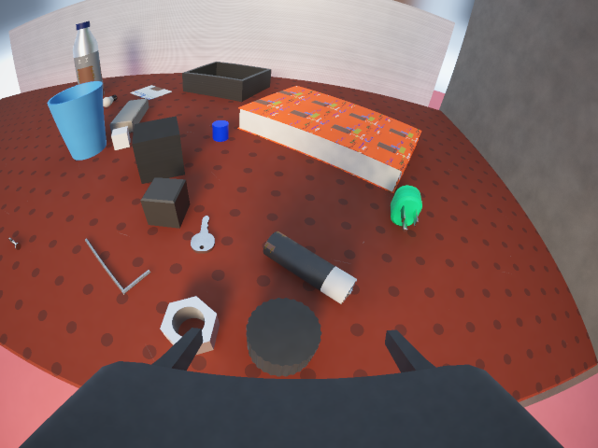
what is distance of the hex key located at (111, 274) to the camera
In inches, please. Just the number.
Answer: 6.9
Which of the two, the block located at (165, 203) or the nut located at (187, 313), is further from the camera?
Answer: block
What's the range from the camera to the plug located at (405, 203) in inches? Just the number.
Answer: 9.5
